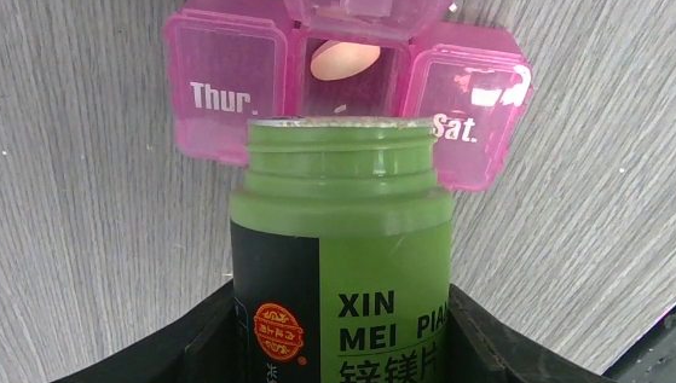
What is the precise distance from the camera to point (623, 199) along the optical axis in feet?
0.557

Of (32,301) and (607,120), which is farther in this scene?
(32,301)

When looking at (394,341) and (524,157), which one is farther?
(524,157)

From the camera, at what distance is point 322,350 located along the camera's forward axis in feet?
0.316

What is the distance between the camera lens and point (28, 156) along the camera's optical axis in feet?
0.566

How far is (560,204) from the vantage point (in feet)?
0.567

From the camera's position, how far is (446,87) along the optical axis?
0.123 meters

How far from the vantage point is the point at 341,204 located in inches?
3.68

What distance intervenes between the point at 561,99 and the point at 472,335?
0.085 m

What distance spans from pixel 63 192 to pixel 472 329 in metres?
0.149

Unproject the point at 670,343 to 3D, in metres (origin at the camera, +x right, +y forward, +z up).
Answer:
(0.142, 0.215, -0.065)

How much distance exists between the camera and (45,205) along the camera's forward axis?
18.6 centimetres

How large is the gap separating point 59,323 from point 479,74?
0.210 m

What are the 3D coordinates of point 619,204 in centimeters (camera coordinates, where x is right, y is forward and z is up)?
(9.4, 17.1, -0.4)

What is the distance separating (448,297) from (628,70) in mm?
84

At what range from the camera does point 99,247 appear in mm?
198

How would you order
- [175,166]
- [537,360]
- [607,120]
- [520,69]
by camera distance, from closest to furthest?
[537,360] < [520,69] < [607,120] < [175,166]

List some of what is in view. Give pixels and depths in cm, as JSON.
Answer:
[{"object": "green bottle", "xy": [338, 244], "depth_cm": 9.4}, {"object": "pink pill box", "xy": [218, 99], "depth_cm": 12.9}, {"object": "table", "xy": [18, 196], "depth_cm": 18.4}]
